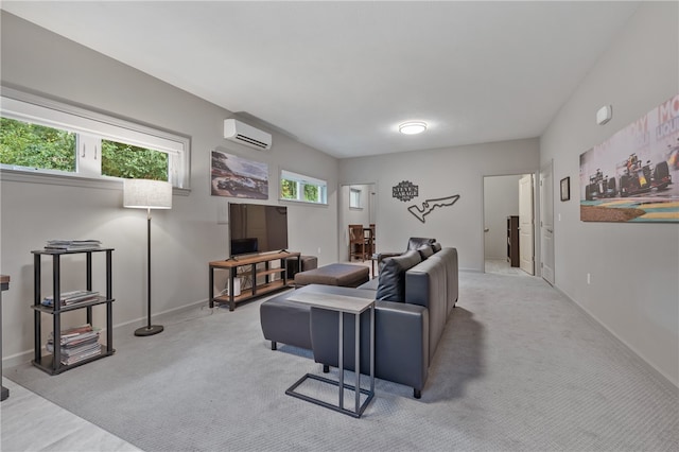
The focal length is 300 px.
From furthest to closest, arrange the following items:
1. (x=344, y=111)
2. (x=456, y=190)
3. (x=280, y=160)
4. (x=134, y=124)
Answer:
1. (x=456, y=190)
2. (x=280, y=160)
3. (x=344, y=111)
4. (x=134, y=124)

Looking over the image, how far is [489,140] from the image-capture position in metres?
5.75

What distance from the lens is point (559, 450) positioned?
4.44 feet

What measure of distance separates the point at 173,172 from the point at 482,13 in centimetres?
343

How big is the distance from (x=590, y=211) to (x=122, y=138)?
4.69m

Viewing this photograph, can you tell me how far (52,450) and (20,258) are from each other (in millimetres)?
1581

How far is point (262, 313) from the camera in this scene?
246cm

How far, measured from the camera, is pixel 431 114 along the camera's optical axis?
4.30 metres

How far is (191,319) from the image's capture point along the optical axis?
10.6 ft

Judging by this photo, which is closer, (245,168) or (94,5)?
(94,5)

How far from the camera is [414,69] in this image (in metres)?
3.04

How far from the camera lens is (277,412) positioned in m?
1.65

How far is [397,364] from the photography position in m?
1.79

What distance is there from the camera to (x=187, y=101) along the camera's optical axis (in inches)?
140

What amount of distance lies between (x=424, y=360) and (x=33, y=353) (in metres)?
2.93

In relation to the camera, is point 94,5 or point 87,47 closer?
point 94,5

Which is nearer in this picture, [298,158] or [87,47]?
[87,47]

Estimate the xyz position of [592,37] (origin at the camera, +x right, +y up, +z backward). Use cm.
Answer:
(215, 160, -254)

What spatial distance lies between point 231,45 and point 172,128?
1.32m

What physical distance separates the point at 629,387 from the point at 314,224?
5.07m

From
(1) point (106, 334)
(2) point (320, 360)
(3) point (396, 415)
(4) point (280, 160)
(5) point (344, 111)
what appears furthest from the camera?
(4) point (280, 160)

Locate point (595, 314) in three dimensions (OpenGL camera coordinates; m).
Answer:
(2.53, -0.87, -2.94)

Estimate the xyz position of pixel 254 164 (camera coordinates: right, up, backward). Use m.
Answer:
(-1.30, 0.93, -4.55)
